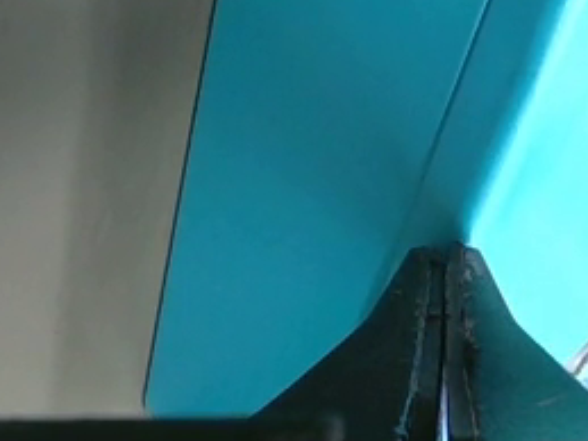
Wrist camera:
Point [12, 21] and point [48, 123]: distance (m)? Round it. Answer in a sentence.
A string stretched from point [12, 21] to point [48, 123] would measure 0.02 m.
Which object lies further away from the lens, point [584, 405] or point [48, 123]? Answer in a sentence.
As for point [584, 405] and point [48, 123], the farther away is point [48, 123].
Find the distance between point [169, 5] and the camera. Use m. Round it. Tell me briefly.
The depth of point [169, 5] is 0.16 m.
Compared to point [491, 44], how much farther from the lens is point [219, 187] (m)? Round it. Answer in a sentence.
The distance from the camera to point [219, 187] minus the distance to point [491, 44] comes out to 0.05 m.
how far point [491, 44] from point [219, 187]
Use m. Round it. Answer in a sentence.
The vector from point [491, 44] to point [219, 187] has a length of 0.07 m.
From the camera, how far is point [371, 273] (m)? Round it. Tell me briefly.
Point [371, 273] lies at roughly 0.16 m from the camera.
